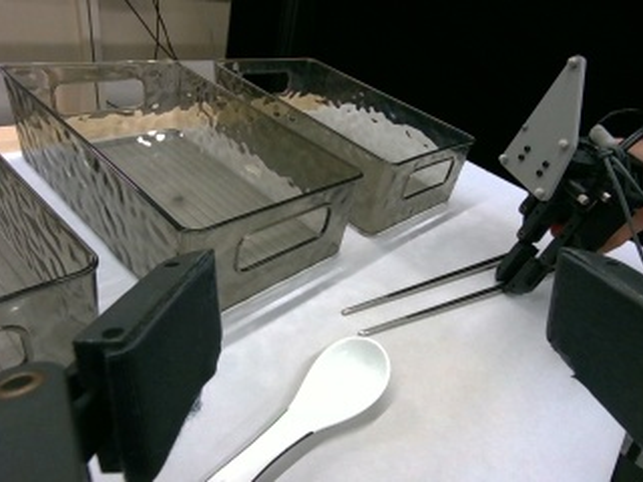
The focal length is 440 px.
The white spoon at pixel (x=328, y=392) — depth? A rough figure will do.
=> 25cm
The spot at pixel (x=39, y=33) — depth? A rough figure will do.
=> 121cm
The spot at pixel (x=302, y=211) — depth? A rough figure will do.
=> 30cm
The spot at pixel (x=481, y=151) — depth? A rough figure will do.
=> 88cm
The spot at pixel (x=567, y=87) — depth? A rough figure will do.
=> 27cm
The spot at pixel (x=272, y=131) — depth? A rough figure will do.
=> 39cm
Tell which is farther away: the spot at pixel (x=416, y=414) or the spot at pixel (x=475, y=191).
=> the spot at pixel (x=475, y=191)
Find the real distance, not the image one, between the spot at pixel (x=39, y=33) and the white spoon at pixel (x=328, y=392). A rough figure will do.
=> 138cm
